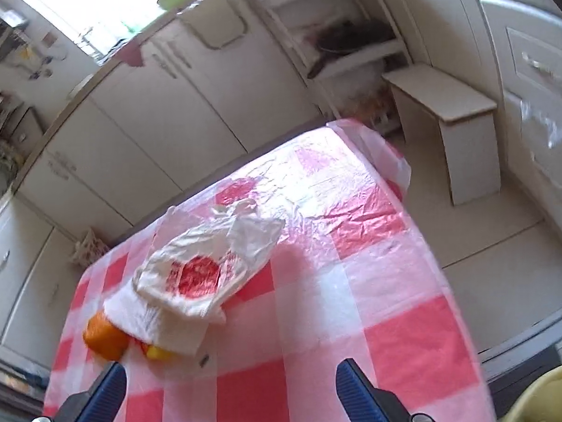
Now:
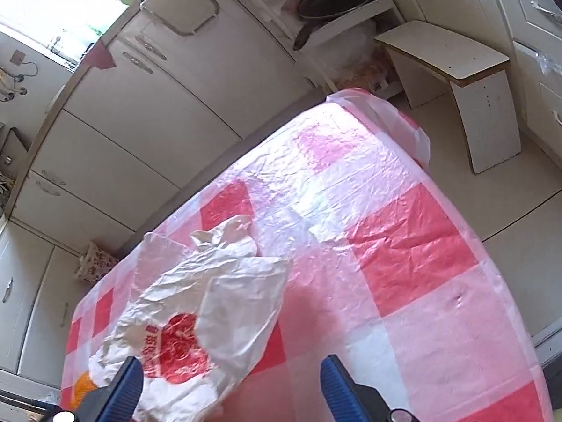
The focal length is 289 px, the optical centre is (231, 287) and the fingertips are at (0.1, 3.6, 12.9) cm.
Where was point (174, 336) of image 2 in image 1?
[193, 271]
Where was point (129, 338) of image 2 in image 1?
[157, 269]
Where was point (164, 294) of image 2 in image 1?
[189, 242]
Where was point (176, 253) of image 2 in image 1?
[193, 223]
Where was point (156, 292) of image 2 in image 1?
[182, 240]
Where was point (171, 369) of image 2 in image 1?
[189, 292]
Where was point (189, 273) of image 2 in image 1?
[209, 229]
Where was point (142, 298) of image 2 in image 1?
[171, 243]
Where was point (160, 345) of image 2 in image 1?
[181, 276]
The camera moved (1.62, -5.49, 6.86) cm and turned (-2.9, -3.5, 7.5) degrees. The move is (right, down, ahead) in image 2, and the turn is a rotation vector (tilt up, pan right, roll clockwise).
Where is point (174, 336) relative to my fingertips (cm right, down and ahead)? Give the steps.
In image 1: (193, 271)
Lens distortion: small
Without the rotation = (193, 271) rotated by (2.9, 3.5, -7.5) degrees = (208, 260)
Parallax in y = 260 - 336 = -76 px
Pixels from centre = 260 - 287 = -27 px
Depth = (focal length * move down - pixels from centre * move ahead) / parallax = (289 * (-5.49) - (-27) * 6.86) / (-76) = (-1586.61 - (-185.22)) / (-76) = -1401.39 / (-76) = 18.4 cm
Right of the camera = (x - centre x) * depth / focal length = (174 - 231) * 18.4 / 289 = -3.6 cm
Down from the camera = (y - centre y) * depth / focal length = (336 - 287) * 18.4 / 289 = 3.1 cm
From the fingertips = (right, down, depth) - fingertips = (-3.6, 3.1, 18.4) - (0.1, 3.6, 12.9) = (-3.7, -0.5, 5.5) cm
Between the fingers? no
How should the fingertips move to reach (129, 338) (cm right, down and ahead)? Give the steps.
In image 1: (157, 269)
Lens distortion: small
Without the rotation = (157, 269) rotated by (2.9, 3.5, -7.5) degrees = (173, 263)
Parallax in y = 263 - 338 = -75 px
Pixels from centre = 263 - 287 = -24 px
Depth = (focal length * move down - pixels from centre * move ahead) / parallax = (289 * (-5.49) - (-24) * 6.86) / (-75) = (-1586.61 - (-164.64)) / (-75) = -1421.97 / (-75) = 19.0 cm
Right of the camera: about -7.1 cm
Down from the camera: about 3.5 cm
From the fingertips = (right, down, depth) - fingertips = (-7.1, 3.5, 19.0) - (0.1, 3.6, 12.9) = (-7.2, -0.1, 6.1) cm
Between the fingers? no
